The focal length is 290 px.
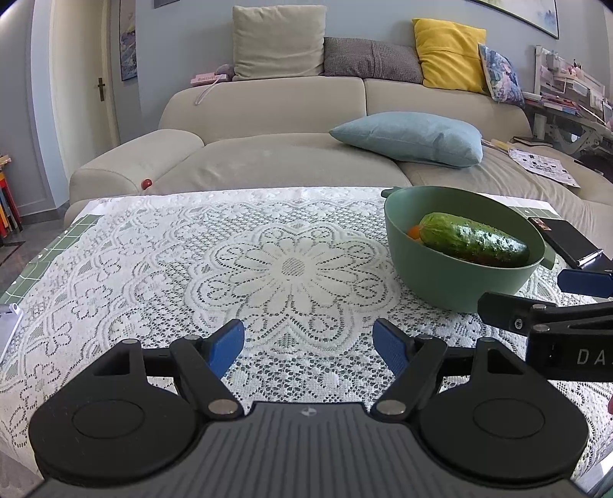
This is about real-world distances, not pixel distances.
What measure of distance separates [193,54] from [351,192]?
1.31 meters

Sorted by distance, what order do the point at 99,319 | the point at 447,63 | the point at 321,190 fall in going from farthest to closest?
the point at 447,63 → the point at 321,190 → the point at 99,319

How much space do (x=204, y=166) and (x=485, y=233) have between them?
2.373ft

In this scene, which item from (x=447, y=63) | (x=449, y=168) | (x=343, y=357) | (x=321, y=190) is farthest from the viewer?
(x=447, y=63)

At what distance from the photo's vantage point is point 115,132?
7.354 ft

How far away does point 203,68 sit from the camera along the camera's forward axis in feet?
3.92

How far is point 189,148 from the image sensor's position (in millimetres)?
1026

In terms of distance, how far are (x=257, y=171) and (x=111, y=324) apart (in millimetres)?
518

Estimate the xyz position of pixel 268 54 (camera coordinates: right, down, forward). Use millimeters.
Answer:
(-184, -941, 1090)

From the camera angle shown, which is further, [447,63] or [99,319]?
[447,63]

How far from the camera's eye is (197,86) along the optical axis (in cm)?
118.6

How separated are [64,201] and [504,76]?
10.436 ft

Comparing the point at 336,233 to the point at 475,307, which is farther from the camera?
the point at 336,233

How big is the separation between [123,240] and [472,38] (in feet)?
5.59

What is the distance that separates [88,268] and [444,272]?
480 mm

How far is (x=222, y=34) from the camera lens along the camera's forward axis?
1.10m

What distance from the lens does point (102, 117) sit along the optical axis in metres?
2.03

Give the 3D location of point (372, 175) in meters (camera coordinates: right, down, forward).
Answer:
(0.155, -0.195, 0.664)

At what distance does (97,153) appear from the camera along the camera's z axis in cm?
207.0

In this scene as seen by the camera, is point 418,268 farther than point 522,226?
No

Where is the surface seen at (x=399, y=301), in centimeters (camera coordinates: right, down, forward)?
(9.7, 4.9, 29.3)

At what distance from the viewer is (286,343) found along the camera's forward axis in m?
0.25

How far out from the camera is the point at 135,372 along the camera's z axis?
0.07m
